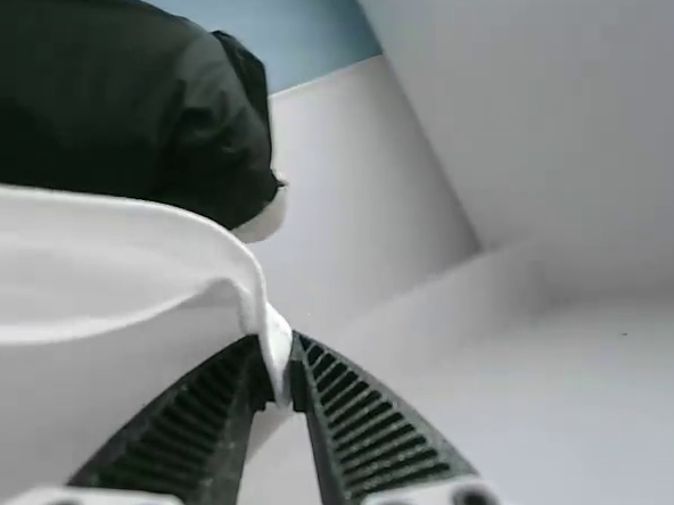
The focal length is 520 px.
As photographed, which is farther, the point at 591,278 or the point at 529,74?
the point at 591,278

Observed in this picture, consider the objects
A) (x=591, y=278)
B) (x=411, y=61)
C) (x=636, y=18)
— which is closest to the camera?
(x=636, y=18)

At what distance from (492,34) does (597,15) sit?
0.193 m

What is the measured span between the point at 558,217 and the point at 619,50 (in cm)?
32.6

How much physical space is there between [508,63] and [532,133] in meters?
0.125

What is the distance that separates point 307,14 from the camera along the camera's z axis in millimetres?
1115

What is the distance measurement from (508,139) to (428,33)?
0.253 metres

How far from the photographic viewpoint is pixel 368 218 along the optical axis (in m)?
1.187

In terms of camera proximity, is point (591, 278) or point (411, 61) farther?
point (411, 61)

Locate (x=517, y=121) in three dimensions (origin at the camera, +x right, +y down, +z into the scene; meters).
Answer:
(0.312, -0.228, 0.909)

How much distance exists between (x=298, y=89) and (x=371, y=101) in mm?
168

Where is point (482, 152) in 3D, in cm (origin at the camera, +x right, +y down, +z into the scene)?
(28.6, -19.7, 103.2)

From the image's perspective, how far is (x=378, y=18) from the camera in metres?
1.100

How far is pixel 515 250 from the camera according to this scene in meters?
1.108

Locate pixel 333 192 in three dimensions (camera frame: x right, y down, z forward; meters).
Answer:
(-0.009, -0.135, 1.161)

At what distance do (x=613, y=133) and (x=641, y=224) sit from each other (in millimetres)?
149

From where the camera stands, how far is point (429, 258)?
4.032 feet

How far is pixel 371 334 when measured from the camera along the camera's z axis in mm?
1103

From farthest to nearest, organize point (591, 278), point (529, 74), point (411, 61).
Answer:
point (411, 61), point (591, 278), point (529, 74)

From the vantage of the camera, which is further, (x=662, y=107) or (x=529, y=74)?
(x=529, y=74)

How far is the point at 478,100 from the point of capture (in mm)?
965

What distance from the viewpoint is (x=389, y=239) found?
120.3 centimetres

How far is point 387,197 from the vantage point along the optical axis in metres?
1.196
